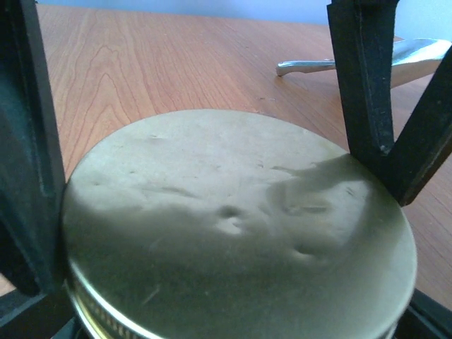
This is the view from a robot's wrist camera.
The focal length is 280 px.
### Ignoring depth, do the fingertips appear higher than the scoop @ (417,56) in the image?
No.

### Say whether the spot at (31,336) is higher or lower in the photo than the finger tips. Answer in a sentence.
The spot at (31,336) is lower in the photo.

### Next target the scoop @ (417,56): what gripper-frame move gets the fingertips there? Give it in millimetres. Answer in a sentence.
That's 179 mm right, 55 mm up and 217 mm forward.

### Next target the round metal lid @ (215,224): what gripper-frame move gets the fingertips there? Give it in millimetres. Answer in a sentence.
That's 3 mm left, 35 mm up and 23 mm back.

